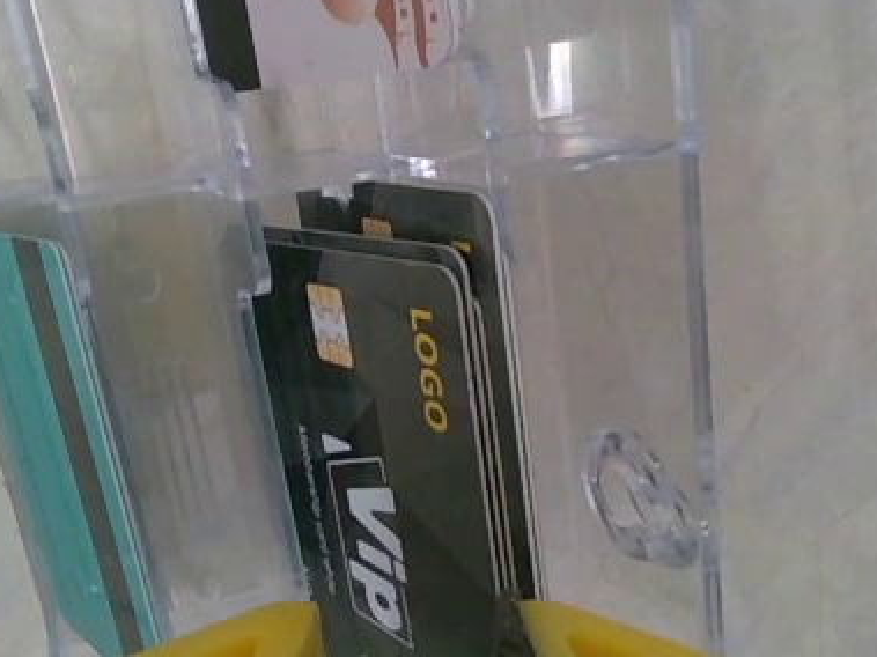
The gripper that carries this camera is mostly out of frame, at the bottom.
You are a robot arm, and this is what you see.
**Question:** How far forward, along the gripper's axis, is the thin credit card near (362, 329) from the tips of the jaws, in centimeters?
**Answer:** 3.3 cm

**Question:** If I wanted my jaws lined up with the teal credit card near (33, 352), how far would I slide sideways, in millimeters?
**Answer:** left 60 mm

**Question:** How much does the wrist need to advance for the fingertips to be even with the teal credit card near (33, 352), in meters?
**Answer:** 0.057 m

